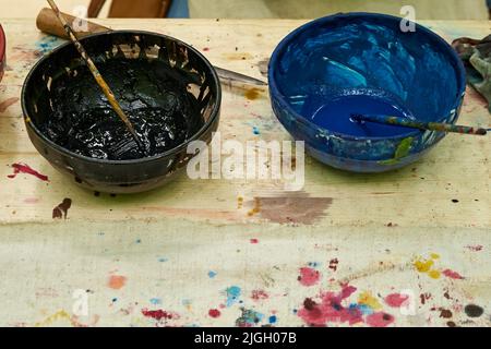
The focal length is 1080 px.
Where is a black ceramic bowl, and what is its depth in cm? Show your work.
Location: (103, 52)
Opposite edges: (26, 127), (218, 87)
Size in the image = √((218 - 26)² + (127 - 87)²) = 196 px
Actual size ≈ 14.7 cm
Distance from the camera = focal length · actual size / size in the image = 1080 · 14.7 / 196 = 81.0 cm
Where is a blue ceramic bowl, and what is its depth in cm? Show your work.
Location: (364, 85)
Opposite edges: (271, 85), (463, 94)
Size in the image = √((463 - 271)² + (94 - 85)²) = 192 px
Actual size ≈ 15.5 cm
Distance from the camera = focal length · actual size / size in the image = 1080 · 15.5 / 192 = 87.2 cm
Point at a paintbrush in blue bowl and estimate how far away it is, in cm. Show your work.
Location: (419, 124)
Opposite edges: (351, 116), (487, 132)
Size in the image = √((487 - 351)² + (132 - 116)²) = 137 px
Actual size ≈ 9.9 cm
Distance from the camera = focal length · actual size / size in the image = 1080 · 9.9 / 137 = 78.0 cm
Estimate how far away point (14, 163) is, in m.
0.83
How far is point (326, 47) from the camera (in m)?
0.89
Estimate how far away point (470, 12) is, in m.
1.11
